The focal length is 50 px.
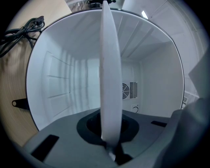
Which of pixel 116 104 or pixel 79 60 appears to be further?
pixel 79 60

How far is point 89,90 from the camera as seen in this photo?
0.24m

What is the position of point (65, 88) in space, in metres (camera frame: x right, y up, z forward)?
(-0.162, -0.020, 0.170)

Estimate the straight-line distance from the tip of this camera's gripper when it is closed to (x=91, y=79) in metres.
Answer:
0.17

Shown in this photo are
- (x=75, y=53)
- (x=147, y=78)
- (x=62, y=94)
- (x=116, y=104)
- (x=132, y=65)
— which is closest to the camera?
(x=116, y=104)

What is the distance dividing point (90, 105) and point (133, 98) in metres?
0.23

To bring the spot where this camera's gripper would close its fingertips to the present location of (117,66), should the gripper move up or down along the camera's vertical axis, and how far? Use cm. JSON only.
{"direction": "up", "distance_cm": 7.6}

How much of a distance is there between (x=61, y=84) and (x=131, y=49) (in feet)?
0.99

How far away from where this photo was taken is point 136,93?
0.825ft

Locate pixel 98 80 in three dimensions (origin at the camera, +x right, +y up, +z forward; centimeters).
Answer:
(-3.6, 1.7, 24.1)

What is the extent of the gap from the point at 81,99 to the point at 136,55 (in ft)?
1.15

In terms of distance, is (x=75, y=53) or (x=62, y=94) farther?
(x=75, y=53)

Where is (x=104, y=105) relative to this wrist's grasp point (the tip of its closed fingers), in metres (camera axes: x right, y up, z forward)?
(-0.009, 0.026, -0.051)

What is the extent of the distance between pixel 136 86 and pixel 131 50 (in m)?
0.19

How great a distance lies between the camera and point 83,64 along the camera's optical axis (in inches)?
9.18

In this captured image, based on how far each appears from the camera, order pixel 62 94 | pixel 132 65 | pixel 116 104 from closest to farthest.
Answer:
1. pixel 116 104
2. pixel 62 94
3. pixel 132 65

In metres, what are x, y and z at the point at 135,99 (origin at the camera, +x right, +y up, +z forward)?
(0.167, -0.089, 0.251)

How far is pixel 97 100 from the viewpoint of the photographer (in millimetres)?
241

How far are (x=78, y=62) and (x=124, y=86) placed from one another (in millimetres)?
272

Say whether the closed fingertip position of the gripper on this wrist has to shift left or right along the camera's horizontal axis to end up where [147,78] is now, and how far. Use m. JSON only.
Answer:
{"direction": "right", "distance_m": 0.206}

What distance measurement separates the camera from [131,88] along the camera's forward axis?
0.822ft

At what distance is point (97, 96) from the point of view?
241mm

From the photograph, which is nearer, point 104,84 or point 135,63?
point 104,84

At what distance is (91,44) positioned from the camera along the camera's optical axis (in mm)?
137

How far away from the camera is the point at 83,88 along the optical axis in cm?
23.5

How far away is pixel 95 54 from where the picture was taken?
0.664 feet
